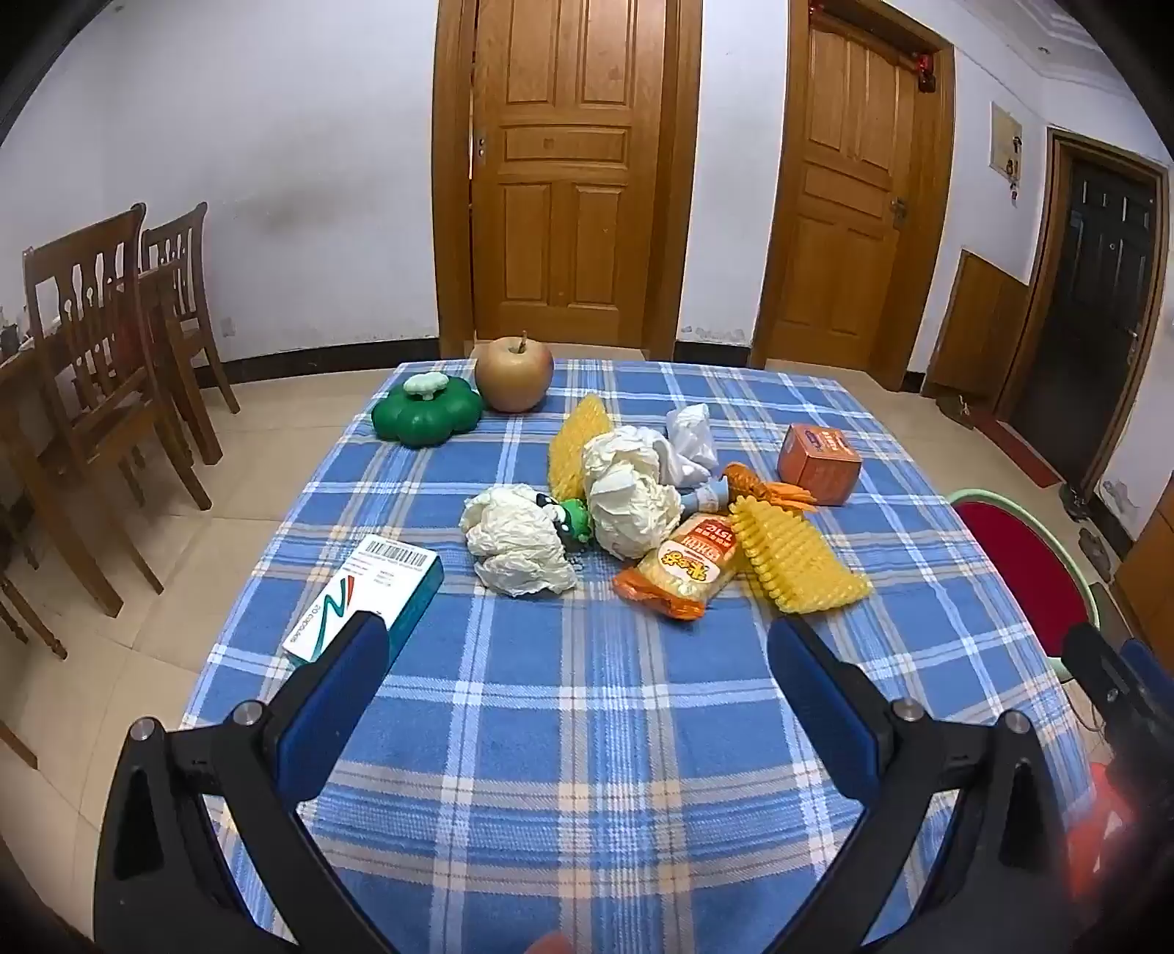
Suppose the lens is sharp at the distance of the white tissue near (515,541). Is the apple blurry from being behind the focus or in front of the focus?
Behind the focus
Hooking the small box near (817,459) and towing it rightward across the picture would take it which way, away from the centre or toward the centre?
Away from the centre
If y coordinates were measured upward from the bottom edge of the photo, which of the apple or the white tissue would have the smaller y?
The white tissue
